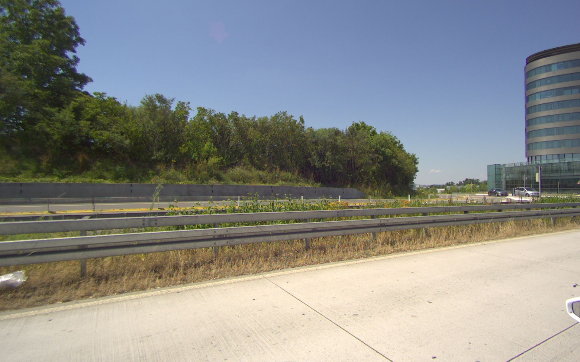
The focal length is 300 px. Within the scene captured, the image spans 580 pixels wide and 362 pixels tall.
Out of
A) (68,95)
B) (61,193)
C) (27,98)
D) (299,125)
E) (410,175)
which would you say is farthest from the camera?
(410,175)

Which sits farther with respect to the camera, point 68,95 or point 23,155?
point 68,95

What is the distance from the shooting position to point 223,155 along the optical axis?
24.2m

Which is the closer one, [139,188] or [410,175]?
[139,188]

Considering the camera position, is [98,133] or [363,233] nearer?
[363,233]

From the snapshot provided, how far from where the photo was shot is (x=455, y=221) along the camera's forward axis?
28.6 feet

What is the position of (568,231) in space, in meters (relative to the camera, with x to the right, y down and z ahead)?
(9.11, 1.54, 9.80)

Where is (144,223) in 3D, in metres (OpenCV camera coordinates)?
(-2.39, 0.63, 4.83)

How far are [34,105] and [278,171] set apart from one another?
1716cm

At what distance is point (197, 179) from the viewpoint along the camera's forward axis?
20.8 metres

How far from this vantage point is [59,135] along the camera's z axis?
18206 mm

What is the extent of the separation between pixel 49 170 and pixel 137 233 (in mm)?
15260

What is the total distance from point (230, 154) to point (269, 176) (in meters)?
3.72

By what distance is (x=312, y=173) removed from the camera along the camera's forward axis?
30.0m

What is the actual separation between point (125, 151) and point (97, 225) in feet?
59.3

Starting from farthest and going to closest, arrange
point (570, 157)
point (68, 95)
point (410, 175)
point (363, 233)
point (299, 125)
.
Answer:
point (570, 157) > point (410, 175) > point (299, 125) > point (68, 95) > point (363, 233)

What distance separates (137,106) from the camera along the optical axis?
22510mm

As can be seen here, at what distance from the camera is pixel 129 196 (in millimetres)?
17971

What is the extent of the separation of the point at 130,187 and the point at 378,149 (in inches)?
1159

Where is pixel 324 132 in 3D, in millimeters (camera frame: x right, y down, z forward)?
(3319, -4965, 30464)

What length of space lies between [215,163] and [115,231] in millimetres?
16768

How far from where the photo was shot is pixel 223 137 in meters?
26.1

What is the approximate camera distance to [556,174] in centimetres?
7894
